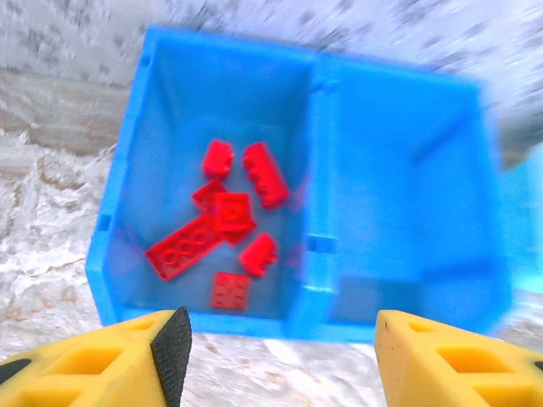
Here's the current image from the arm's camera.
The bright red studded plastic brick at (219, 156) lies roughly 26 centimetres from the fingertips.
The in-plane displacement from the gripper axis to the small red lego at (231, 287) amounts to 4 centimetres left and 13 centimetres down.
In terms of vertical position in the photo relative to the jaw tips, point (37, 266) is further up.
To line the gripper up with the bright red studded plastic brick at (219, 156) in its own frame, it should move 6 centimetres left and 3 centimetres down.
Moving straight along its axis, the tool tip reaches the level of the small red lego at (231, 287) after 17 centimetres.
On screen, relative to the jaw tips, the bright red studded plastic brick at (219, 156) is higher.
